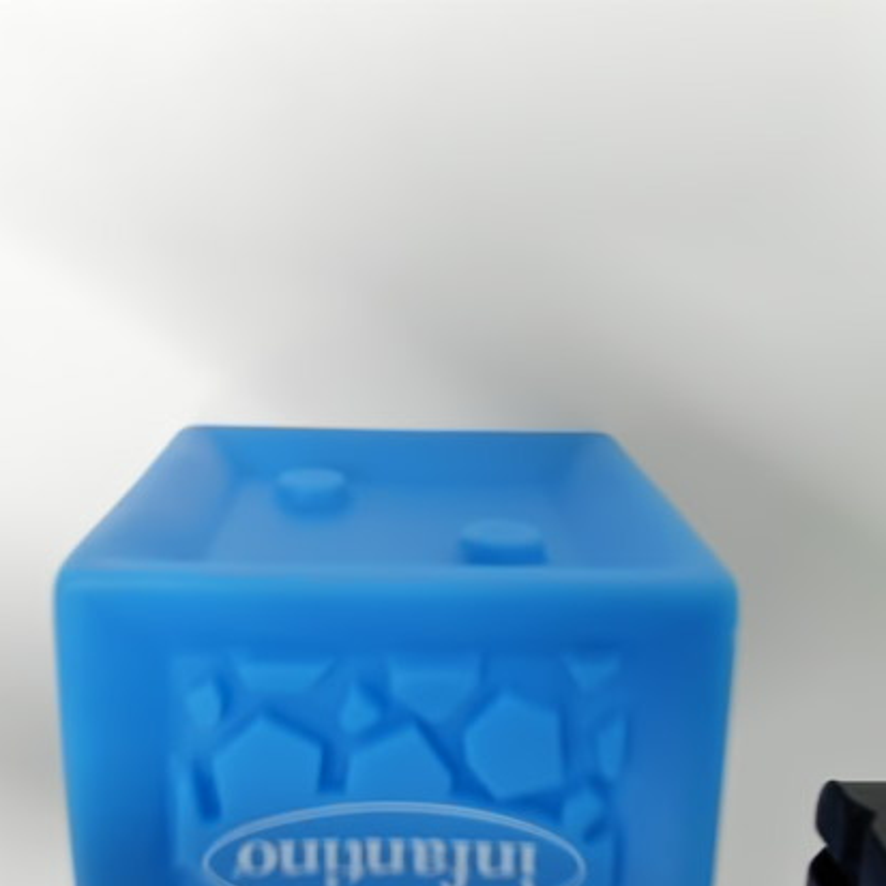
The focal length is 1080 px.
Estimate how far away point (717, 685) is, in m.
0.088
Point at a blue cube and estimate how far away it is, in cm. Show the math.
Location: (395, 685)
Edge pixels: (63, 728), (724, 728)
Size in pixels = 724 − 63 = 661 px
Actual size ≈ 5.4 cm
Depth = focal length × actual size ÷ size in pixels = 1080 × 5.4 ÷ 661 = 8.8 cm
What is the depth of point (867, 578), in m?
0.138
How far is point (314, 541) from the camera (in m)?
0.096
